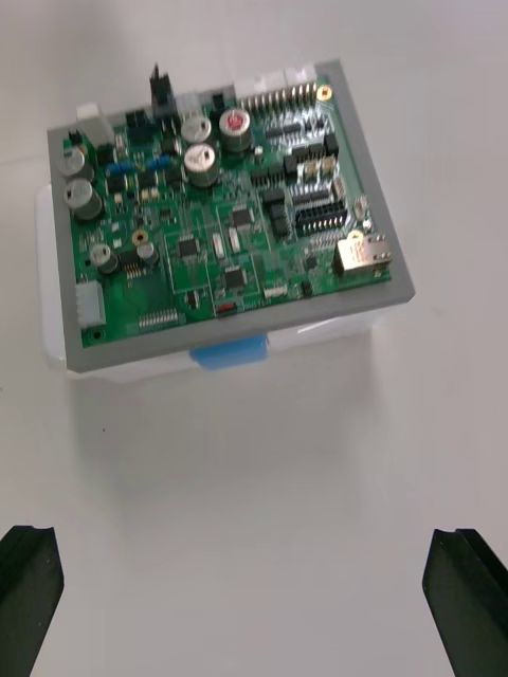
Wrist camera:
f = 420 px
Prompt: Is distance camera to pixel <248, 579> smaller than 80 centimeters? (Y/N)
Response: Y

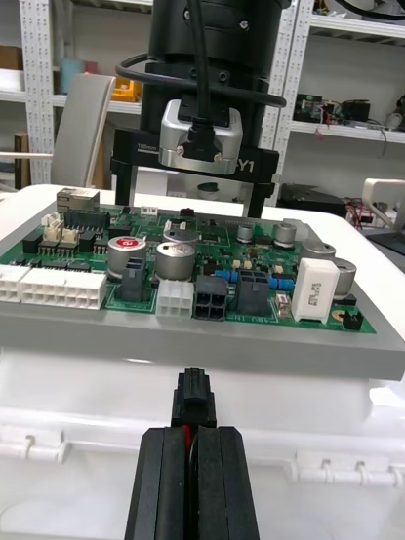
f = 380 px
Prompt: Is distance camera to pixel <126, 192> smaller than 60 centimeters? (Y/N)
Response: Y

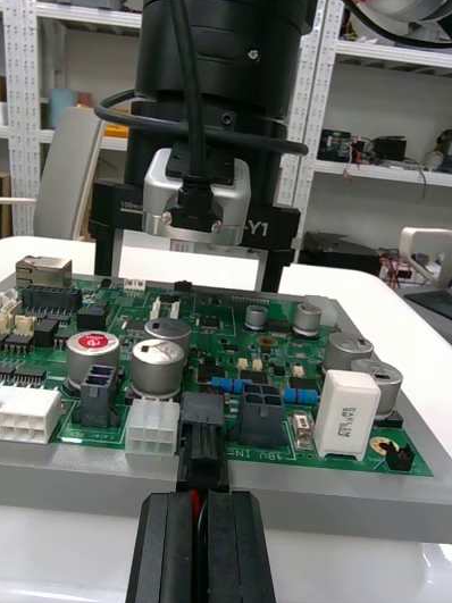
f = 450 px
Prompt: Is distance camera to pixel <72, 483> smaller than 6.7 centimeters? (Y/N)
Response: N

